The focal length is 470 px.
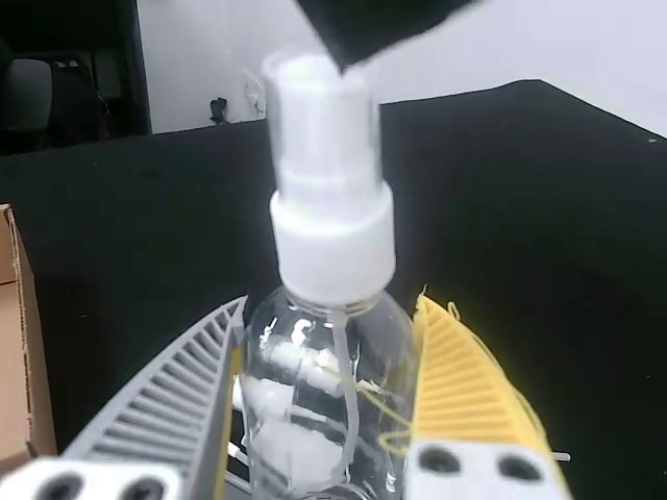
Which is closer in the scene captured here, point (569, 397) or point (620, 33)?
point (569, 397)

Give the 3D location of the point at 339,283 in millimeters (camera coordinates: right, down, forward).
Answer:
(4, 8, 96)

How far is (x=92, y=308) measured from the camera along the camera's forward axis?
0.969 ft

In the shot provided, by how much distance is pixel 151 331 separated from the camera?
284 millimetres

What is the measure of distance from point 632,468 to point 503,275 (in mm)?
153

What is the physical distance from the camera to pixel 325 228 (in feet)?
0.29

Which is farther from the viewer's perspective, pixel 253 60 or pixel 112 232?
pixel 253 60

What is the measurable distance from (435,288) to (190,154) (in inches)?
11.31

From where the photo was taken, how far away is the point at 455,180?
0.49 metres

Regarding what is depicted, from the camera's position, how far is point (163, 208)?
15.66 inches

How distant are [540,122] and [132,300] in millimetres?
593

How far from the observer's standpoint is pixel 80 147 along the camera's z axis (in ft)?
1.56

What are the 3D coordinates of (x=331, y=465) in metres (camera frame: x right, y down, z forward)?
(0.002, 0.050, 0.107)

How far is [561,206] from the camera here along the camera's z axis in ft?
1.51

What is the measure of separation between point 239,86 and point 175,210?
1.20m

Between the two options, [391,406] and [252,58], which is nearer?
[391,406]

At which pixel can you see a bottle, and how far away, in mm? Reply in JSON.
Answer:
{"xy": [313, 436], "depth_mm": 106}

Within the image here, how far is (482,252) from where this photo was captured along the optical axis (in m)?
0.38
